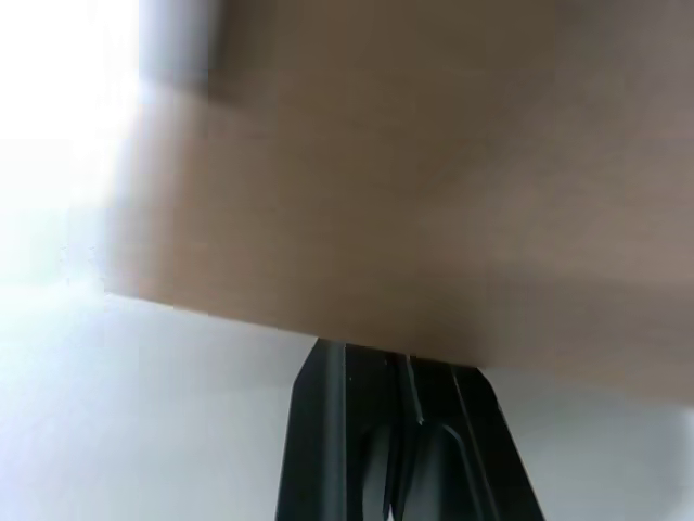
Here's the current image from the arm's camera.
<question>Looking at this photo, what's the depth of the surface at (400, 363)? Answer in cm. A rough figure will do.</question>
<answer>Depth: 7 cm.</answer>
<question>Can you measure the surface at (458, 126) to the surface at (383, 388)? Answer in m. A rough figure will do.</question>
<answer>Around 0.05 m.</answer>
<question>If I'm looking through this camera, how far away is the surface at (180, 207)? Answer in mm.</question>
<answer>The surface at (180, 207) sits about 80 mm away.</answer>
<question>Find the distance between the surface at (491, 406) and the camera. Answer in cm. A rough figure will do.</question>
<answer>About 6 cm from the camera.</answer>
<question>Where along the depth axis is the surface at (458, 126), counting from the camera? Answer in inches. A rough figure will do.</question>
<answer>That's 3 in.</answer>
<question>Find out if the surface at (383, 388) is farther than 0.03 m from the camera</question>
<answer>Yes</answer>
